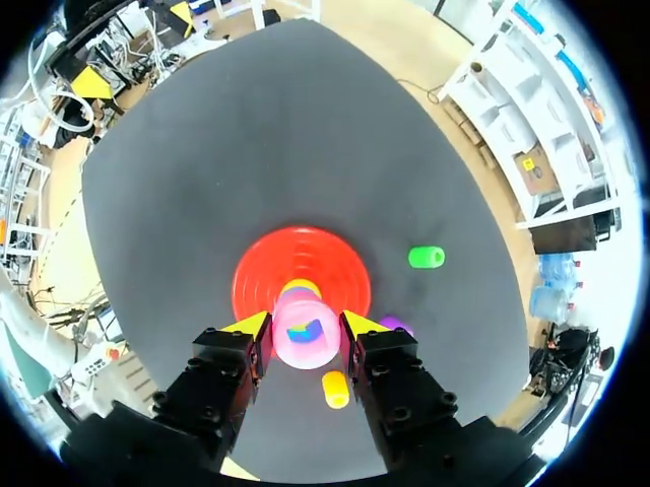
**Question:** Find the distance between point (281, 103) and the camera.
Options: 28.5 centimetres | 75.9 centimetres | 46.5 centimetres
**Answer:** 28.5 centimetres

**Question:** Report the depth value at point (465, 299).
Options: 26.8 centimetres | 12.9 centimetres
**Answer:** 26.8 centimetres

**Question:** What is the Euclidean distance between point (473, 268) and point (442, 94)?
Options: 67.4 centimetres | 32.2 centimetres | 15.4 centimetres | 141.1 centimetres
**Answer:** 141.1 centimetres

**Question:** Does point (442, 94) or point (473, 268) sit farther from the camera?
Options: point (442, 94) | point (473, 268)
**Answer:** point (442, 94)

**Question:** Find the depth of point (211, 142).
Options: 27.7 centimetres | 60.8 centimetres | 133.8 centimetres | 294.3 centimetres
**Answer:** 27.7 centimetres

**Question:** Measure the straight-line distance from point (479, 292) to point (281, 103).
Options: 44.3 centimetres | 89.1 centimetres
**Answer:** 44.3 centimetres

